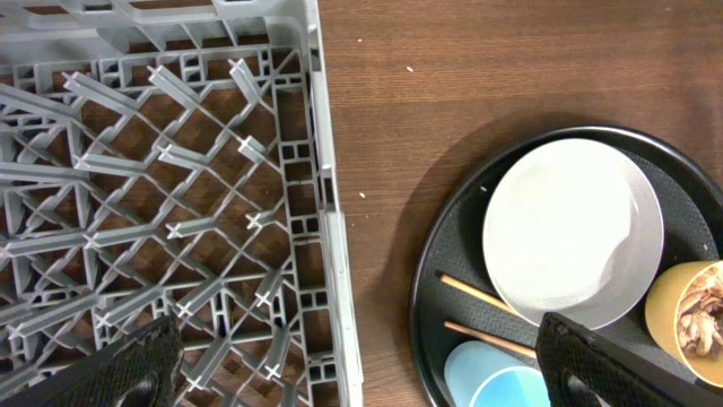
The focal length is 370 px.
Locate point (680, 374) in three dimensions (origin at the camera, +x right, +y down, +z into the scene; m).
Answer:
(0.335, 0.179, 0.383)

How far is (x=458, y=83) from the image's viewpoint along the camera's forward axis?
0.362m

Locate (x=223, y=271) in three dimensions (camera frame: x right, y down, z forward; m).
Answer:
(-0.125, 0.060, 0.327)

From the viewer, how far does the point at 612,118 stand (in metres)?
0.379

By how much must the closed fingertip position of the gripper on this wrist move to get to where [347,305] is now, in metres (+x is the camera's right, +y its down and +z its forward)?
(-0.009, 0.035, 0.154)

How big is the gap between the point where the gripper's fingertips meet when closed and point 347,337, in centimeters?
16.4

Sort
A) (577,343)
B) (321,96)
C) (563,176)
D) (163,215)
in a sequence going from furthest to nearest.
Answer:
(563,176)
(163,215)
(321,96)
(577,343)

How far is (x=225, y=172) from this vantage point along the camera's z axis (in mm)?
334

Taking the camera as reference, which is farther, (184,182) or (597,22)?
(597,22)

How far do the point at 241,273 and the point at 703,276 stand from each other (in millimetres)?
455

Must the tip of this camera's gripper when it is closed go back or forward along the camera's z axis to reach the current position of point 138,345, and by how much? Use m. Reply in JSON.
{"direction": "back", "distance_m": 0.017}

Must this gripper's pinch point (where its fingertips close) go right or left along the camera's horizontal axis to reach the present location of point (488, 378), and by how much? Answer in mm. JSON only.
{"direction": "right", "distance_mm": 96}

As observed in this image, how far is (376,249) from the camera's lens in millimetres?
354

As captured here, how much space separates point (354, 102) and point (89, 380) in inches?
12.52

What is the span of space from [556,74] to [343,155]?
0.767 feet

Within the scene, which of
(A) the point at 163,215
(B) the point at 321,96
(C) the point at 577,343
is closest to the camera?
(C) the point at 577,343

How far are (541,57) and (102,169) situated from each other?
408 millimetres

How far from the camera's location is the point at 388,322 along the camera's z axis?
0.355 metres

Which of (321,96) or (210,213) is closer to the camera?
(321,96)

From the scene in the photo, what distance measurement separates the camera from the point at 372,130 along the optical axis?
35.4 centimetres

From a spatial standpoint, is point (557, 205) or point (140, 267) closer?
point (140, 267)

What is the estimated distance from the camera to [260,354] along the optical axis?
33.3 cm

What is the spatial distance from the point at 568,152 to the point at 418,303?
206mm

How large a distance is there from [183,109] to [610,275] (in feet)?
1.461

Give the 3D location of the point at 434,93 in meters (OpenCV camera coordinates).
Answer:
(0.070, -0.109, 0.360)

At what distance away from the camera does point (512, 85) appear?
36.8cm

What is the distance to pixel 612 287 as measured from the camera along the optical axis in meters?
0.369
